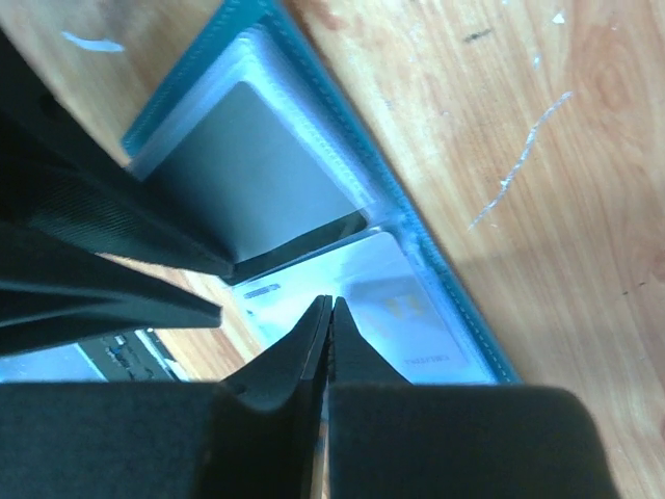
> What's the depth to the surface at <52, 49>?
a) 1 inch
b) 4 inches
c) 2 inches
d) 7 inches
d
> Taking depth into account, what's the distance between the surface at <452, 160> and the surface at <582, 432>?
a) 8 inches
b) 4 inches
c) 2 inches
b
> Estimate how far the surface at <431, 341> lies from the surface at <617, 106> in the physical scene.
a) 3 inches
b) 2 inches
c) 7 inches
a
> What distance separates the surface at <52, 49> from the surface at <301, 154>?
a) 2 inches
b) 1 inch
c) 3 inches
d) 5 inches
d
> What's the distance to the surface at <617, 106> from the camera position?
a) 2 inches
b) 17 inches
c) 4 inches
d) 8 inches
c
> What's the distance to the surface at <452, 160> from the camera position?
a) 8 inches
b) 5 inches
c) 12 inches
b
